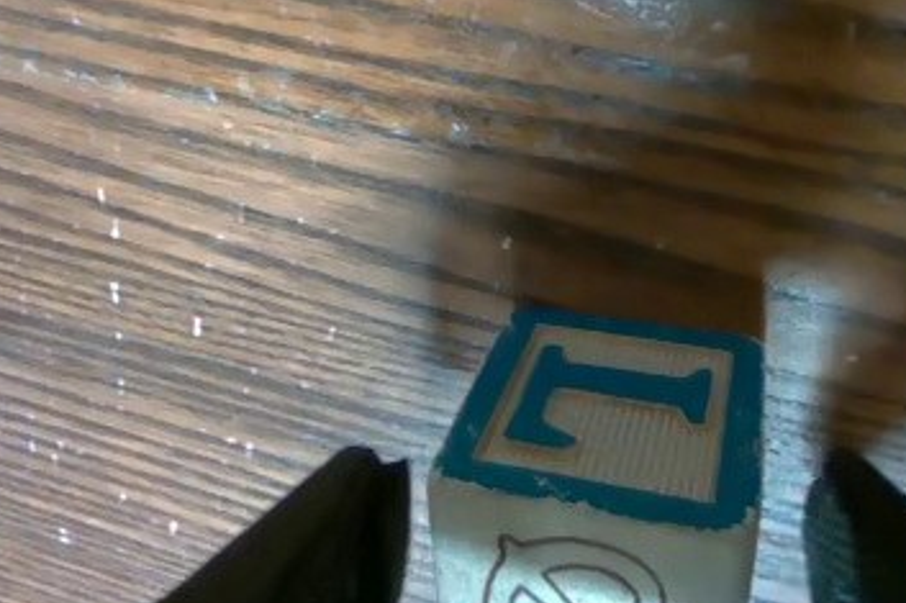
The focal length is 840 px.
Vertical offset of the pale wooden cube at pixel 594,483 w.r.t. gripper axis, tool frame.
0.017 metres up in the wrist view.
How far away does the pale wooden cube at pixel 594,483 sit from the point where this was shot?
I'd estimate 0.075 metres.
